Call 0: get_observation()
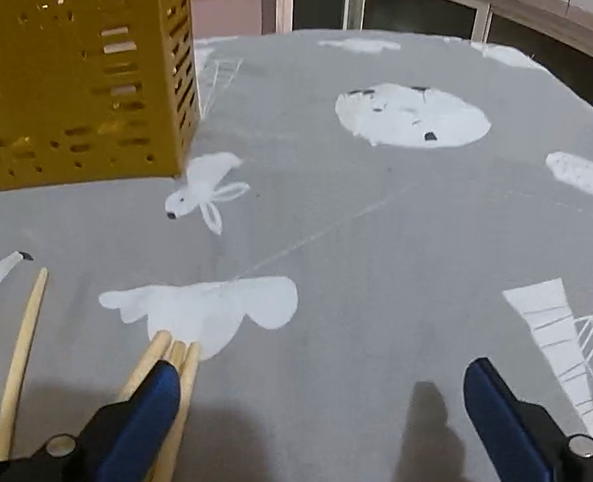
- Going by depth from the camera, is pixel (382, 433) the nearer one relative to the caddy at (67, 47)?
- Yes.
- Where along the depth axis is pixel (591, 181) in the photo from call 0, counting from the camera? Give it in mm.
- 224 mm.
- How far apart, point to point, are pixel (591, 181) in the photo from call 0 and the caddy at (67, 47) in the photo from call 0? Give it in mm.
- 323 mm.
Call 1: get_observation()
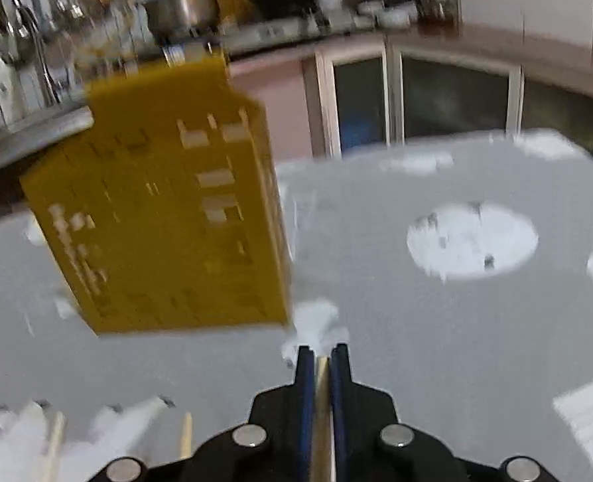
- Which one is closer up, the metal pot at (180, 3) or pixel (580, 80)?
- Pixel (580, 80).
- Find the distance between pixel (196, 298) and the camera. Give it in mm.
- 257 mm.
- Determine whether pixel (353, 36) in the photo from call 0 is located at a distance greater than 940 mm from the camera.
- No.
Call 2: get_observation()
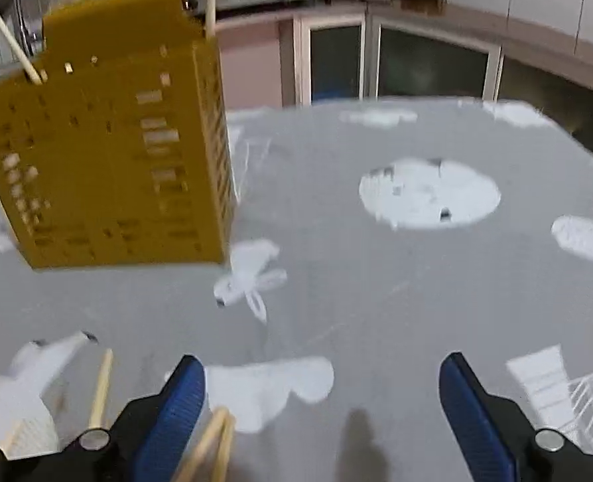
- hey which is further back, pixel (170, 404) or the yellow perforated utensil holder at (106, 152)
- The yellow perforated utensil holder at (106, 152).
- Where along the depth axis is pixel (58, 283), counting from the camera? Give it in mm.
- 241 mm.
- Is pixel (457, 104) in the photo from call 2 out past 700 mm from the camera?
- No.
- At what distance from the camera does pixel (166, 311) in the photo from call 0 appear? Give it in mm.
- 153 mm.
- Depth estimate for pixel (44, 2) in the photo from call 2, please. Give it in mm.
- 1070 mm.
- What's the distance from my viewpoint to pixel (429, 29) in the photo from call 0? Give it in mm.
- 1146 mm.
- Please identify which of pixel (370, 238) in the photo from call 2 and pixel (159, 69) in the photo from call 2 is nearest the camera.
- Pixel (159, 69) in the photo from call 2.
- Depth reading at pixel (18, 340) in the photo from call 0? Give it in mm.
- 136 mm.
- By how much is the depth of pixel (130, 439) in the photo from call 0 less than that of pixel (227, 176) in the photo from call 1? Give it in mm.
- 133 mm.
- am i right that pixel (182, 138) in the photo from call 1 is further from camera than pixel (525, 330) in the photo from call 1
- Yes.
